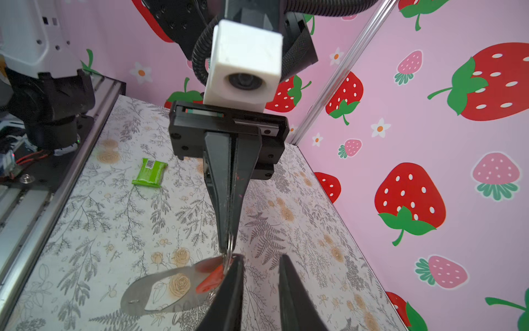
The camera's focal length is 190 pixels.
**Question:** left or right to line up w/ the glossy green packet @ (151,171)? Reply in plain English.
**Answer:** The glossy green packet @ (151,171) lies to the gripper's left.

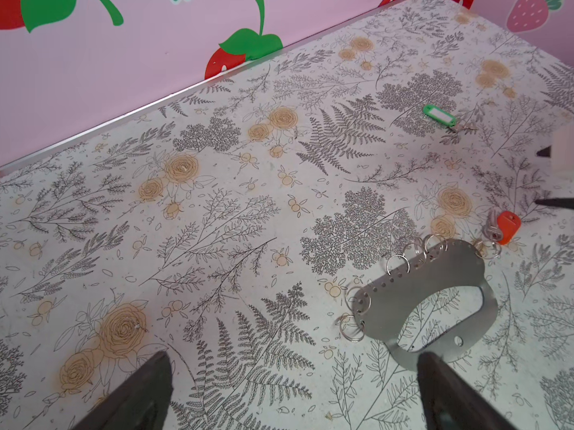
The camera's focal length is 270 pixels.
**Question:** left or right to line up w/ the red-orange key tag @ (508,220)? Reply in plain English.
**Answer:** The red-orange key tag @ (508,220) lies to the gripper's right.

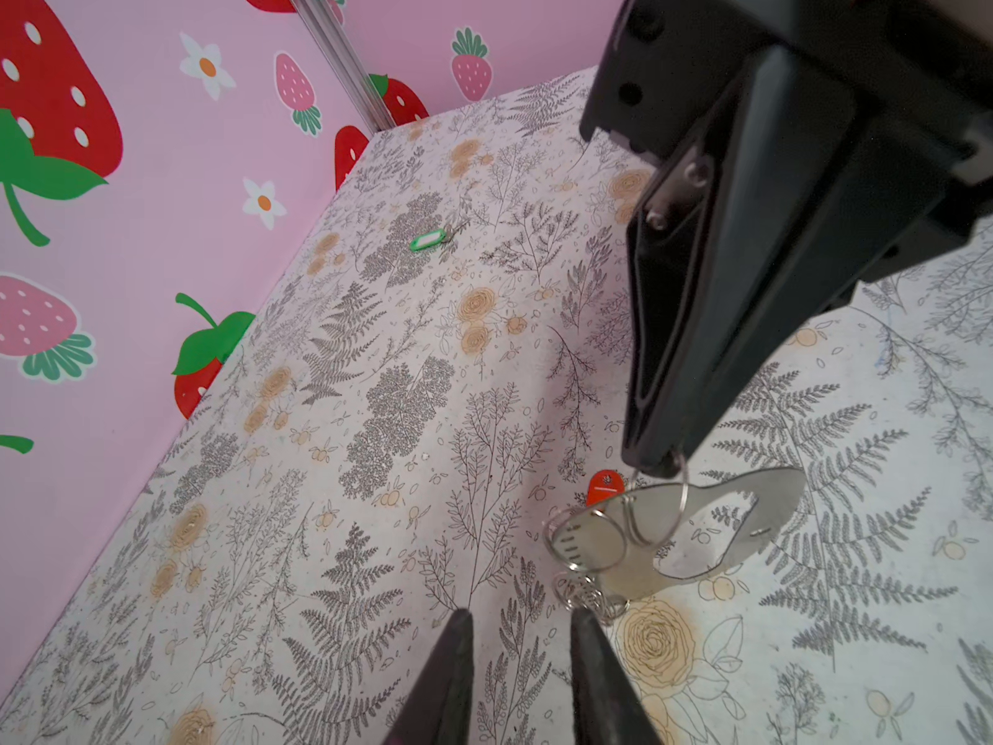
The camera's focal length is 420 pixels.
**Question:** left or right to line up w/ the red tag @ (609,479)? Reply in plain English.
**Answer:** The red tag @ (609,479) lies to the gripper's right.

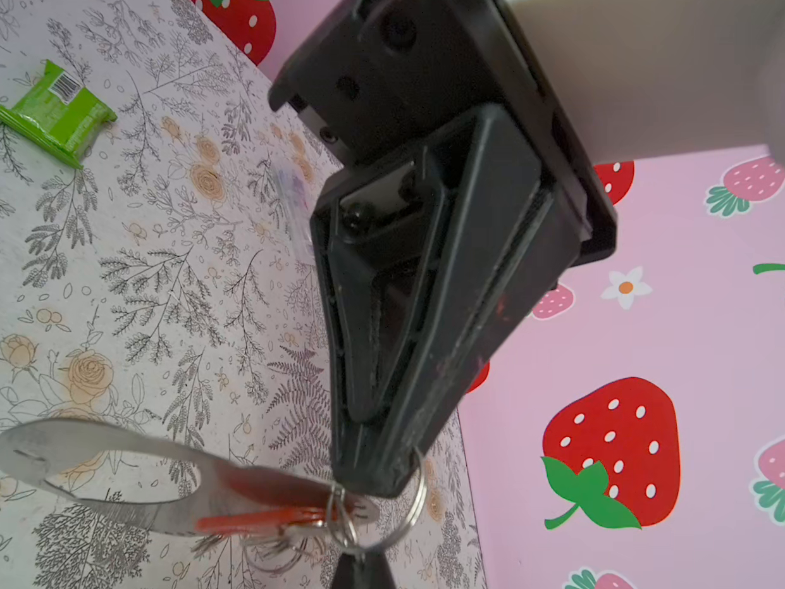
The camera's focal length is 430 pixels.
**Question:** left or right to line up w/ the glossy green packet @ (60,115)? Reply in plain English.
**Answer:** The glossy green packet @ (60,115) lies to the gripper's left.

